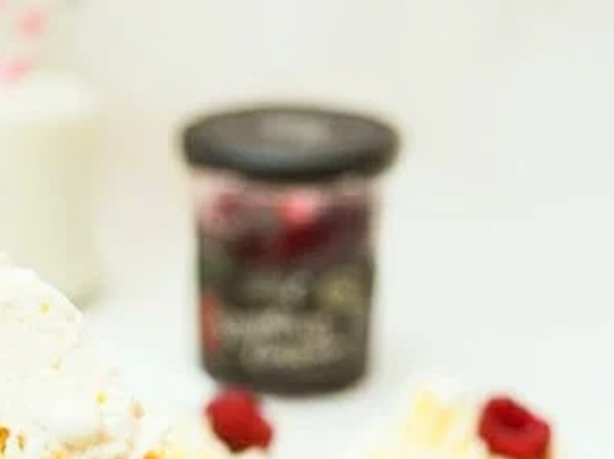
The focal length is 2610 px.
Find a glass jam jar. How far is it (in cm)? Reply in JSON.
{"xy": [285, 243], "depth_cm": 89.7}
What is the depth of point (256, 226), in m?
0.898
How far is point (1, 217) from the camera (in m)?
0.970
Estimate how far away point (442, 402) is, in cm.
74.2
